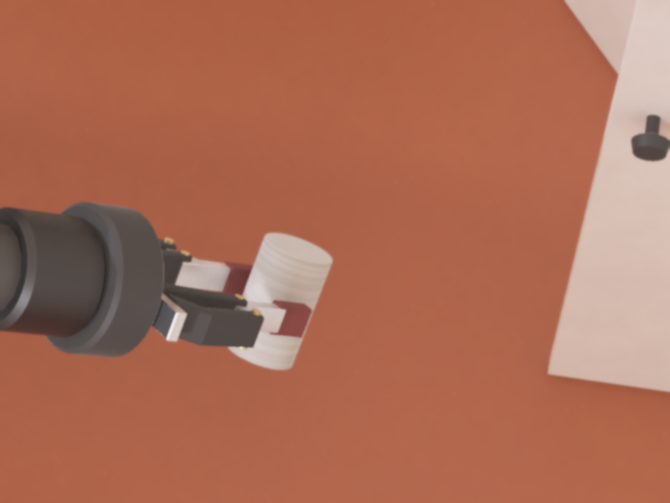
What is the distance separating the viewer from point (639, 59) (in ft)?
5.659

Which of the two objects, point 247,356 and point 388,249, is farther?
point 388,249

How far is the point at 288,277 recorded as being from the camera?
4.116 ft

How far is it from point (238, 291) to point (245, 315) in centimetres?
7.6

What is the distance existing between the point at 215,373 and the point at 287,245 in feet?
3.313

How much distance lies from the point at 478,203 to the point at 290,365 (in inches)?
42.22

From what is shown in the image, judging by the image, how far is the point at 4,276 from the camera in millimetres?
1147

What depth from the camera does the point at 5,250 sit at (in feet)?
3.767

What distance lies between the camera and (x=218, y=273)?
4.174 ft

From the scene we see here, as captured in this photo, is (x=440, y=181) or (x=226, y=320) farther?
(x=440, y=181)

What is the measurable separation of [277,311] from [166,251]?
6.2cm

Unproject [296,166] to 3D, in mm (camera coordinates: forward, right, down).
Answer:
(2348, -34, -77)

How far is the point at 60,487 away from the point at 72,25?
1.470 feet

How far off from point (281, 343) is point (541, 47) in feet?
3.863

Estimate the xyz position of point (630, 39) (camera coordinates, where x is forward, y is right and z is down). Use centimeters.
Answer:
(170.3, 19.4, -13.9)

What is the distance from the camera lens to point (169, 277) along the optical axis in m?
1.256

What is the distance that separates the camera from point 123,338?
3.889ft

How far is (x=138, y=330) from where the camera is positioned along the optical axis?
118.6 centimetres

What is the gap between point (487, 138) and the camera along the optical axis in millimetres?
2361

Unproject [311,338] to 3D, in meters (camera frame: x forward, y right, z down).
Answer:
(2.281, -0.020, 0.076)

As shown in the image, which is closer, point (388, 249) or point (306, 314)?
point (306, 314)
